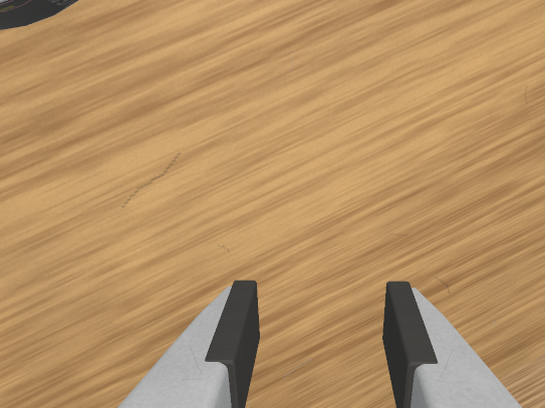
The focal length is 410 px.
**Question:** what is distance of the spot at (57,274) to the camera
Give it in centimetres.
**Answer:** 13.7

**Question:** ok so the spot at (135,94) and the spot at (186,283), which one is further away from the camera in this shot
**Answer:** spot at (186,283)

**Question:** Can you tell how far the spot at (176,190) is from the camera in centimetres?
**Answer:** 13.3

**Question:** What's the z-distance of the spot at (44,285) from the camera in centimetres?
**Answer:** 13.7

